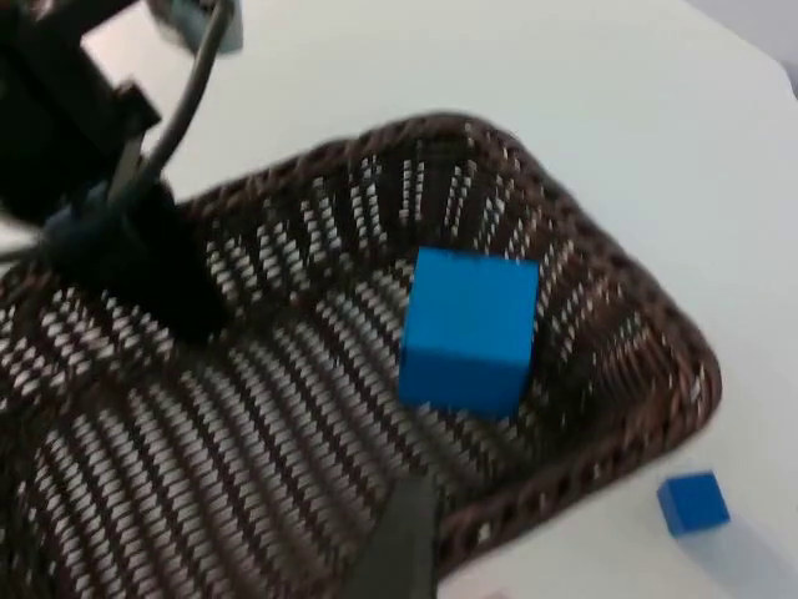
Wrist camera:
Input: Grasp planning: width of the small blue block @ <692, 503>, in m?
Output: 0.034 meters
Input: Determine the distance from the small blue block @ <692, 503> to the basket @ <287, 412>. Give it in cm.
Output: 23.6 centimeters
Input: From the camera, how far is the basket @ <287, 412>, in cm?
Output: 43.5 centimeters
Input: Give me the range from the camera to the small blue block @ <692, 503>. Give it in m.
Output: 0.434 meters
